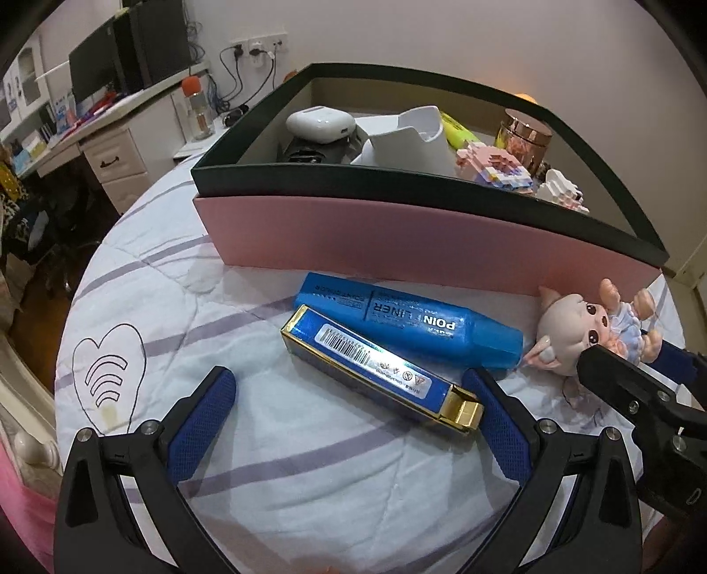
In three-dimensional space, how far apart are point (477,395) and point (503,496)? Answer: around 49mm
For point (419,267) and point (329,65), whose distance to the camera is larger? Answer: point (329,65)
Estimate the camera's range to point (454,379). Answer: around 105mm
